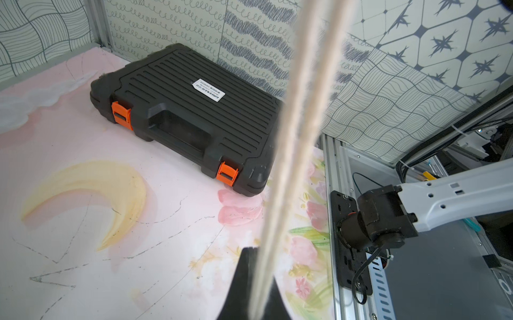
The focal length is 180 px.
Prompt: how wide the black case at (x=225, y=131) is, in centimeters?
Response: 34.6 centimeters

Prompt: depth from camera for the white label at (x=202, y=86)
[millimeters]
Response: 422 millimeters

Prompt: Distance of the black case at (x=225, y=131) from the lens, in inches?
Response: 14.4 inches

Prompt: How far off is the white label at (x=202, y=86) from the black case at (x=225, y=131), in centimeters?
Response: 13.6 centimeters

